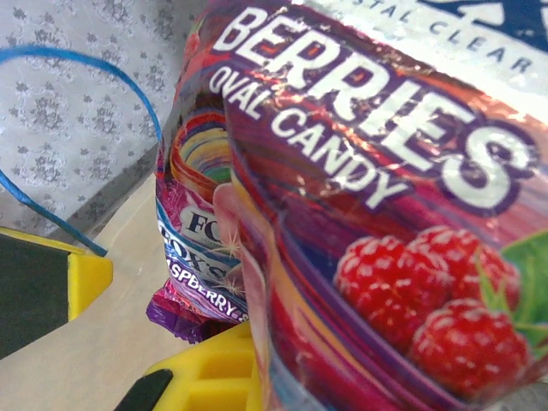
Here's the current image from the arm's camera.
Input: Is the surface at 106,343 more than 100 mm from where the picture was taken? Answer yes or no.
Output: yes
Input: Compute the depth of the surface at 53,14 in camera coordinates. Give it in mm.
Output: roughly 425 mm
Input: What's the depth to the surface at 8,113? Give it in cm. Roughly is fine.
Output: roughly 44 cm
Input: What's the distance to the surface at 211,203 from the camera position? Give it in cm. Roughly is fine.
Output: roughly 8 cm
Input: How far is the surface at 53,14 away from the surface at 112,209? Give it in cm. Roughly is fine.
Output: roughly 32 cm
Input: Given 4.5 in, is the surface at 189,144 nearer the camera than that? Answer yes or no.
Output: yes
